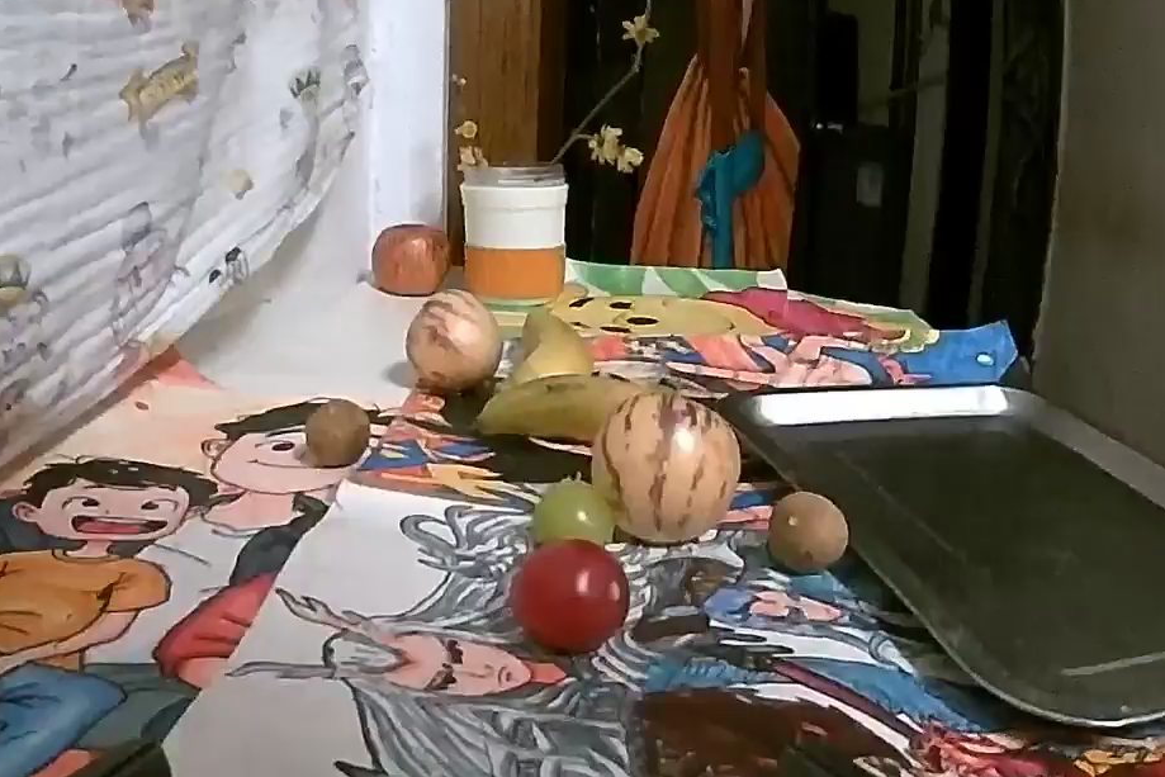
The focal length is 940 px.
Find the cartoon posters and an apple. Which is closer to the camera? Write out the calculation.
Cartoon posters: pixel (57, 657), depth ~ 24.4 cm
Apple: pixel (411, 255), depth ~ 73.7 cm
Comparison: 24.4 < 73.7
Closer: cartoon posters
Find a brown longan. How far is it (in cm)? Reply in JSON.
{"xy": [809, 530], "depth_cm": 29.9}
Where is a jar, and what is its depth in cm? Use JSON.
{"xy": [514, 231], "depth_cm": 70.6}
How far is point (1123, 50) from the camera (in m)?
1.18
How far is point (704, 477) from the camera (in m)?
0.31
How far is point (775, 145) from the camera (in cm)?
139.4
